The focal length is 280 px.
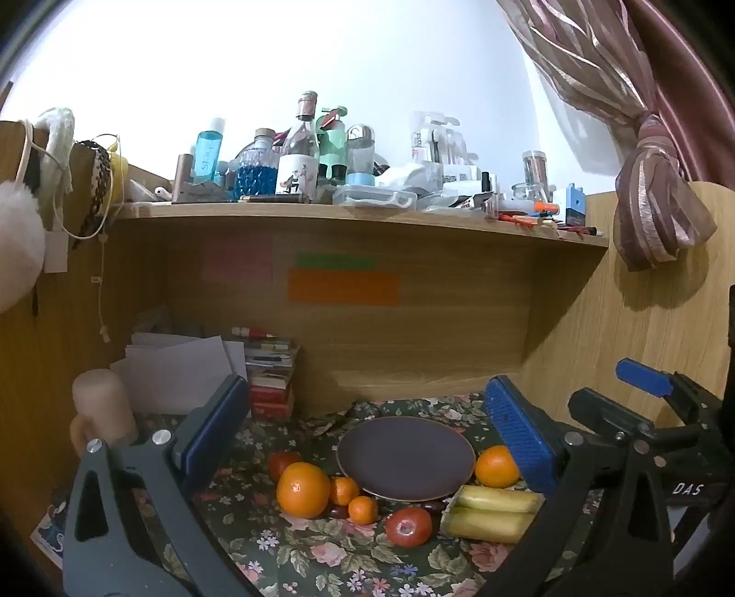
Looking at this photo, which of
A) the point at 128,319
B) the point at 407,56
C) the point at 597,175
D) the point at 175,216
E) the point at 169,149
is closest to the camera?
the point at 175,216

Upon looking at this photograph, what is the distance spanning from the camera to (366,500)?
24.8cm

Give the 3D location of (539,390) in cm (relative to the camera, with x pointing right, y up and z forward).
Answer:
(37.3, -20.5, 51.2)

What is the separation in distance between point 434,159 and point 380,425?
47.5cm

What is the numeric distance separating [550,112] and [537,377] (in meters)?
0.64

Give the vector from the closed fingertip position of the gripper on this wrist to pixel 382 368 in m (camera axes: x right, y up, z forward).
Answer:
(0.030, -0.110, 0.422)

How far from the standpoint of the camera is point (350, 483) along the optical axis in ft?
0.89

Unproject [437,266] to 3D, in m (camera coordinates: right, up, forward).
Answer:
(0.134, 0.060, 0.537)

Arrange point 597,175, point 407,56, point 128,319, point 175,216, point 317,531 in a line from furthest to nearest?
point 407,56, point 597,175, point 128,319, point 175,216, point 317,531

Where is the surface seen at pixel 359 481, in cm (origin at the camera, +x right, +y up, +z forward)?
(-1.0, -22.7, 29.5)

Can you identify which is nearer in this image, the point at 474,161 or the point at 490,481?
the point at 490,481

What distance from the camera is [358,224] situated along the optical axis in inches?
13.37

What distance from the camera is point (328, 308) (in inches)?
20.60

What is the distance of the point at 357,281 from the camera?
523mm

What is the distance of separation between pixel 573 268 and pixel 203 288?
71.5 cm

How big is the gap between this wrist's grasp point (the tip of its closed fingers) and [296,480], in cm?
20.7

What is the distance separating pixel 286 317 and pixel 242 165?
291mm

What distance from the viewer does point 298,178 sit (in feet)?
1.01

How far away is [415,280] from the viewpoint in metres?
0.54

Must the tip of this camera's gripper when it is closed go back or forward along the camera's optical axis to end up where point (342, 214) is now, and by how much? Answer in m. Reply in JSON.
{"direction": "forward", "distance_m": 0.161}

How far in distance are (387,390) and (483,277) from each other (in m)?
0.31

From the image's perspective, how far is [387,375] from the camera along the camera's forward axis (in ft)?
1.82

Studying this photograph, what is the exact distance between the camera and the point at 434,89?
49.4cm

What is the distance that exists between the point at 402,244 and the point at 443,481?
405 millimetres

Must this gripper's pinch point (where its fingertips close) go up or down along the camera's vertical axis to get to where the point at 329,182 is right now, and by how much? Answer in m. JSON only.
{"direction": "up", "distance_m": 0.188}

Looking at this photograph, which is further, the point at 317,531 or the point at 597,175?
the point at 597,175

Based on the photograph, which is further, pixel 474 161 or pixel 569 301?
pixel 474 161
